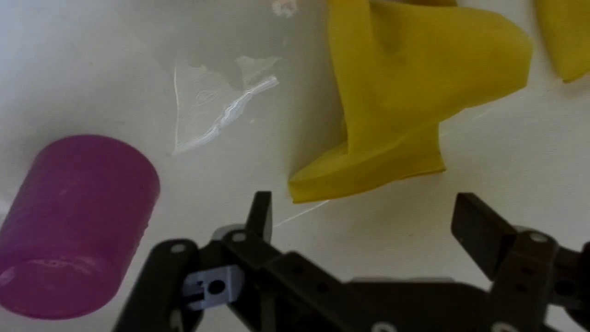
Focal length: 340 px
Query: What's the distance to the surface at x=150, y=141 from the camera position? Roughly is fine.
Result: around 217 mm
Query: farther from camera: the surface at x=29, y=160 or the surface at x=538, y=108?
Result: the surface at x=538, y=108
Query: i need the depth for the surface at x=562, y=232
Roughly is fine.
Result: around 360 mm
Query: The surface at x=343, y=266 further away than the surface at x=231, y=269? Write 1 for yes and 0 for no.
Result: 1
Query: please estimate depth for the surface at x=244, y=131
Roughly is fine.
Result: around 228 mm
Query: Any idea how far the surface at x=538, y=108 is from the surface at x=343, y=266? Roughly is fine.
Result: around 210 mm
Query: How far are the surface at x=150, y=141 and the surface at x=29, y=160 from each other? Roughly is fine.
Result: around 71 mm
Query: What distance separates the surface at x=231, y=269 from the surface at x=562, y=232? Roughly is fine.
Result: around 394 mm
